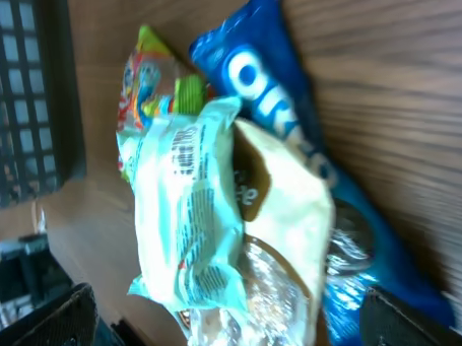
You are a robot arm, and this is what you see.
A tool is carried from the teal packet at [189, 203] straight over to the blue Oreo pack at [259, 70]. Does it head left or right in the picture? right
If I stand where the camera is, which way do I move my hand to go from the teal packet at [189, 203] to the blue Oreo pack at [259, 70], left or right? right
